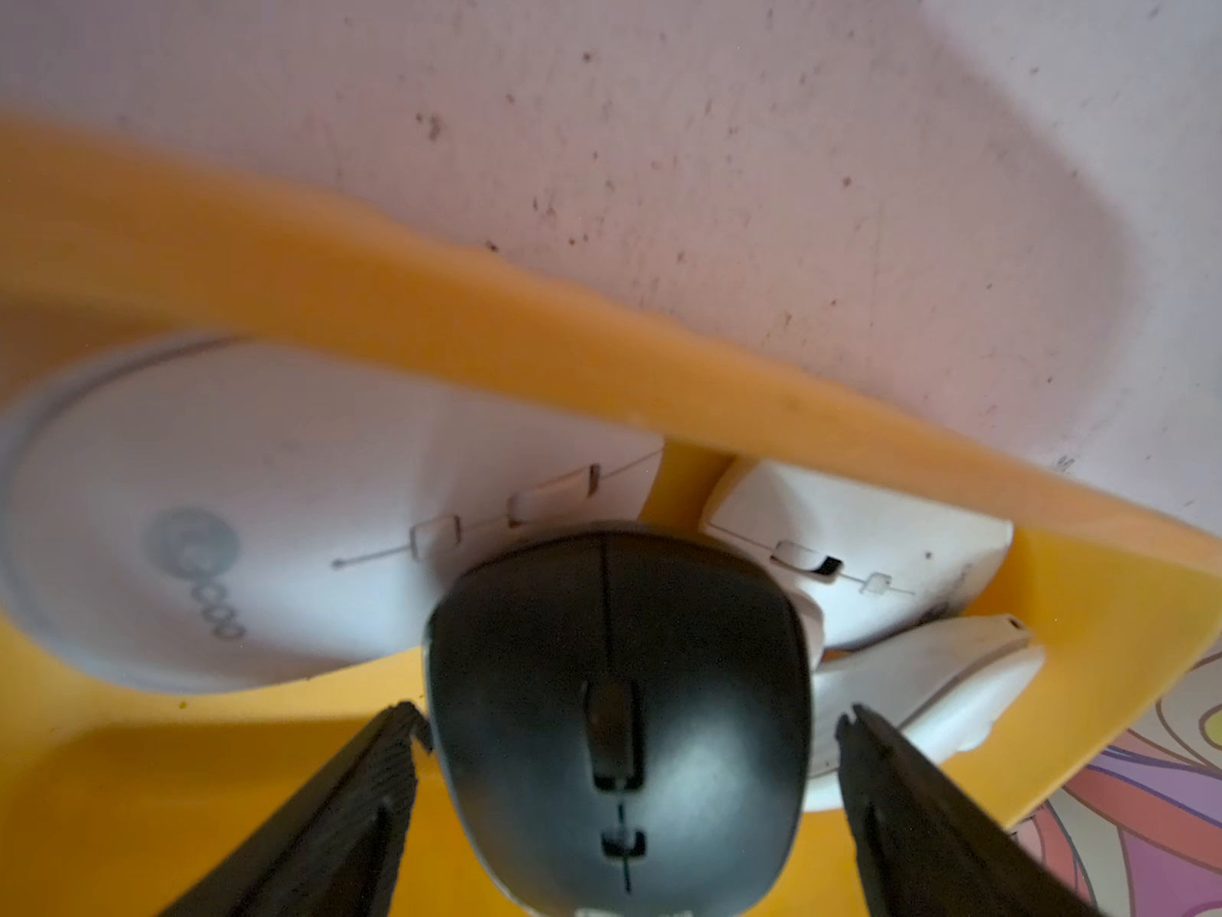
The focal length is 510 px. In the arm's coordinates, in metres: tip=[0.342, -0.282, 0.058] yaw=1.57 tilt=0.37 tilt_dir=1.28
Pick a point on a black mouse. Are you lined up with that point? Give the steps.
Black mouse: pixel (672, 733)
Spot straight below the gripper: (627, 740)
Error right in the image: about 0.003 m
Error up in the image: about 0.019 m
Image right, in the arm's axes = (cos(yaw), sin(yaw)) = (cos(1.57), sin(1.57)) = (0.001, 1.000)
Image up, in the arm's axes = (-sin(yaw), cos(yaw)) = (-1.000, 0.001)
Move = error right * image right + error up * image up = 0.003 * (0.001, 1.000) + 0.019 * (-1.000, 0.001) = (-0.019, 0.003) m
Goal = tip + move = (0.342, -0.282) + (-0.019, 0.003) = (0.323, -0.279) m
Distance to move = sqrt((-0.019)^2 + 0.003^2) = 0.019 m
Lined up (within 0.02 m)? 0.019 < 0.02, so yes
